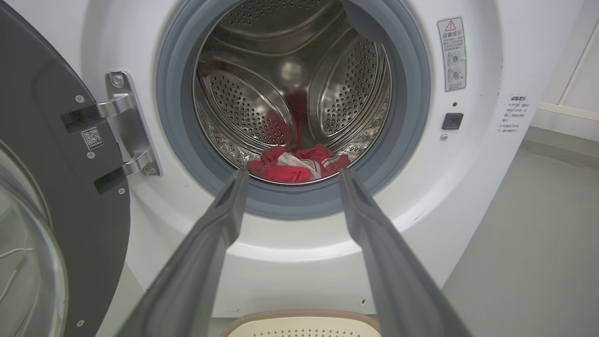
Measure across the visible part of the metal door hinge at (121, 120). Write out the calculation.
True size ~ 12.1 cm
Opposite edges: (106, 73), (138, 171)
Size in pixels = sqrt((138 - 106)**2 + (171 - 73)**2) = 103 px
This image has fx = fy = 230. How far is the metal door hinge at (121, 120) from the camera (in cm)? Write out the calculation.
Depth = focal length * true size / size in pixels = 230 * 12.1 / 103 = 27.0 cm
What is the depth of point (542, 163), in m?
1.108
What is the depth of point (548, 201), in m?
0.859
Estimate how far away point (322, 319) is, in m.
0.403
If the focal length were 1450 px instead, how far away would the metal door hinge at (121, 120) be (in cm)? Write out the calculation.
Depth = focal length * true size / size in pixels = 1450 * 12.1 / 103 = 170.3 cm
